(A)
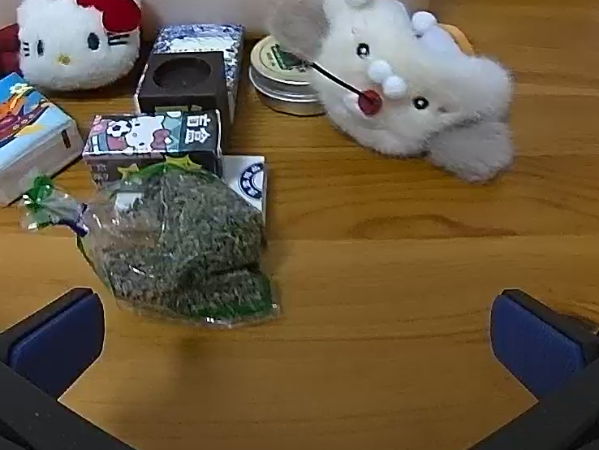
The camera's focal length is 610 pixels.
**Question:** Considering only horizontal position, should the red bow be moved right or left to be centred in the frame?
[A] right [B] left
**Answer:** A

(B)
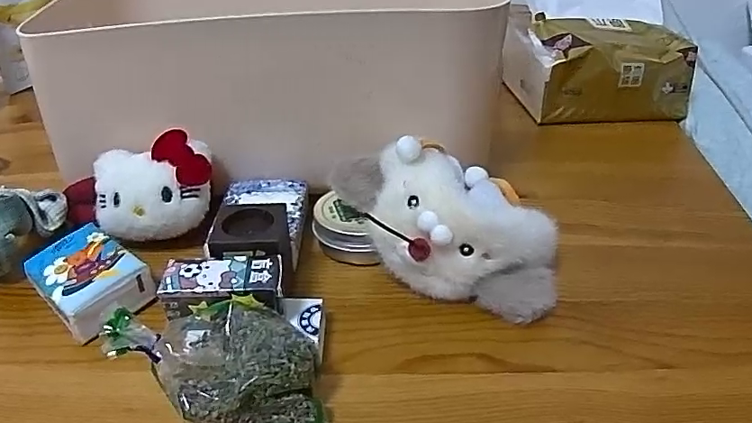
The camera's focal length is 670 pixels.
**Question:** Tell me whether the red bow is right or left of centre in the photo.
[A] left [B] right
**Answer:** A

